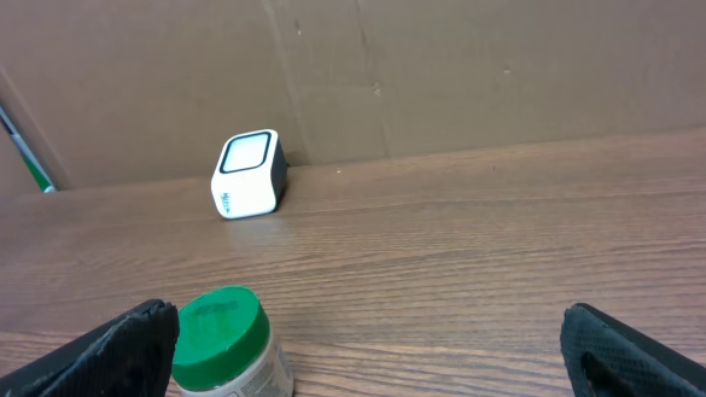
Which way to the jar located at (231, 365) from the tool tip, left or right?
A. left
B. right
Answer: A.
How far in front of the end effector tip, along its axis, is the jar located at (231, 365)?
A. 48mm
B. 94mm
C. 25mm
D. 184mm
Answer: B.
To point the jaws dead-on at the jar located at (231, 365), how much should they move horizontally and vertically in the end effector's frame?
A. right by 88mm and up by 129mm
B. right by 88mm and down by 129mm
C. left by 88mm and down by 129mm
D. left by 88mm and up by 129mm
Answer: C.
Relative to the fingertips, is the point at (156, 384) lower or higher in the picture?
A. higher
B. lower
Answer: B.
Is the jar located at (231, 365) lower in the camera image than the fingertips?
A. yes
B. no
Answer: A.
